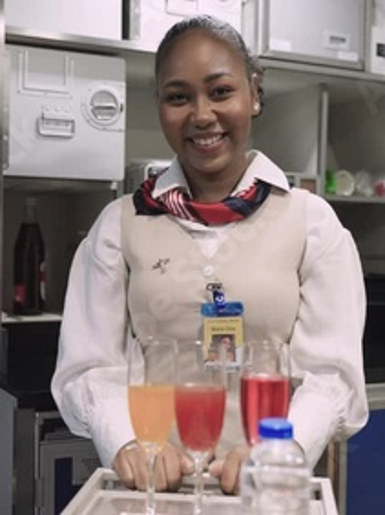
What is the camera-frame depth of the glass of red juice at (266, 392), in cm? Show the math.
Edges: (255, 340), (255, 443)
True size parallel to the image plane ~ 12.5 cm
Size in pixels = 443 - 340 = 103 px
Focal length ~ 770 px
Distance = focal length * true size / size in pixels = 770 * 12.5 / 103 = 93.4 cm
